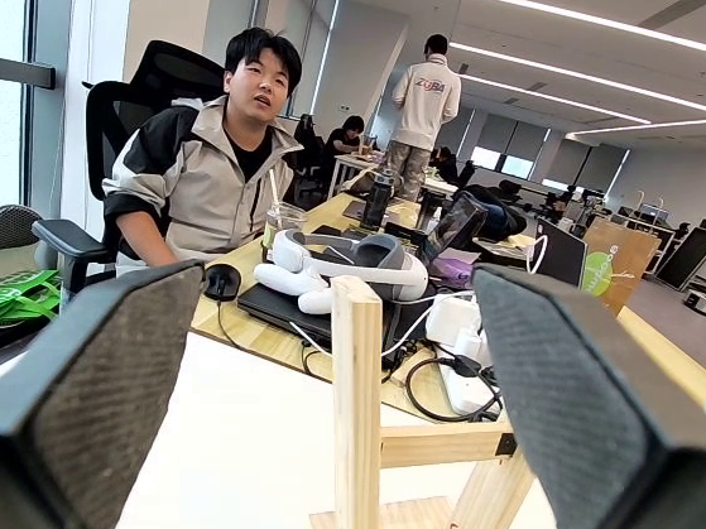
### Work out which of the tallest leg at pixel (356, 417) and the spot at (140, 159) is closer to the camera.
tallest leg at pixel (356, 417)

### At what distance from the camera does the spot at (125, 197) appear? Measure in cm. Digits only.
90.1

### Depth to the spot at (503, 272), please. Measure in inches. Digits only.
3.4

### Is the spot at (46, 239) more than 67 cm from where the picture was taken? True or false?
true

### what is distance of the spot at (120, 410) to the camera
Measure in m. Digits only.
0.064

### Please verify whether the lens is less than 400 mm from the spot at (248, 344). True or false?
false

